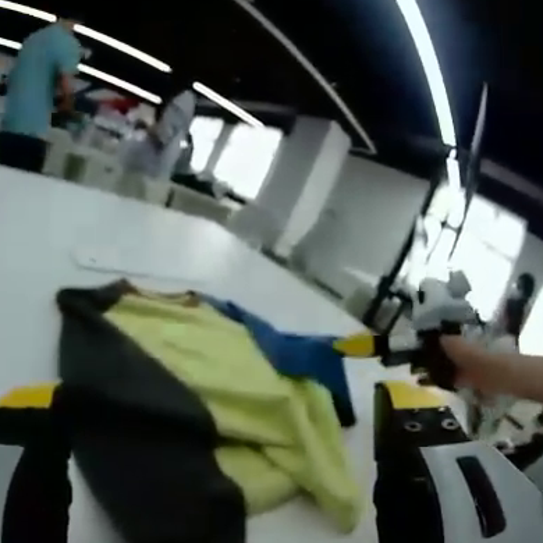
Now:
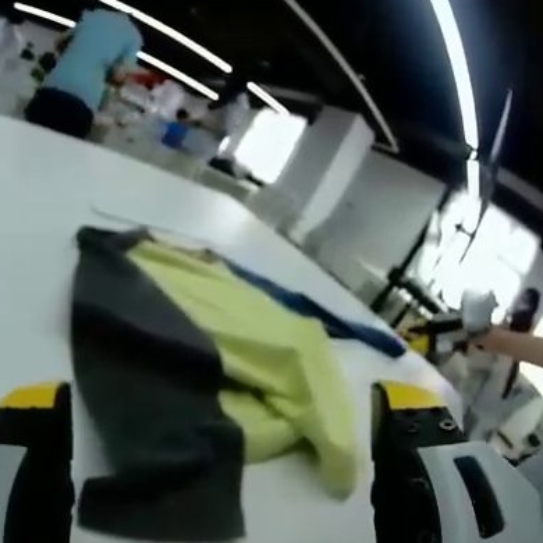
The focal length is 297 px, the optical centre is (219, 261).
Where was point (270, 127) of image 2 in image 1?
[247, 142]
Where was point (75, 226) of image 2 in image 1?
[54, 286]
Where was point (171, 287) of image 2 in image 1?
[156, 345]
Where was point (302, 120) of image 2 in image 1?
[278, 132]
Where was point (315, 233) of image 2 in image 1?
[300, 245]
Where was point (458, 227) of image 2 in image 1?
[443, 224]
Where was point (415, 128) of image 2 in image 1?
[391, 130]
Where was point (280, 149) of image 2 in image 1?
[259, 164]
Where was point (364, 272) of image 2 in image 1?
[353, 279]
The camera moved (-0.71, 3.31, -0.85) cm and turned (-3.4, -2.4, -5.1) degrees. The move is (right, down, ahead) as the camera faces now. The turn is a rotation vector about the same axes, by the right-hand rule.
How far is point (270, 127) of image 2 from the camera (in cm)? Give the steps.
Same point in image 1: (247, 142)
Lens distortion: too large to triangulate
Depth ≈ 509.8 cm
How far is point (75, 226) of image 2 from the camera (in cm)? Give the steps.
Same point in image 1: (54, 286)
Lens distortion: too large to triangulate
Depth ≈ 33.4 cm
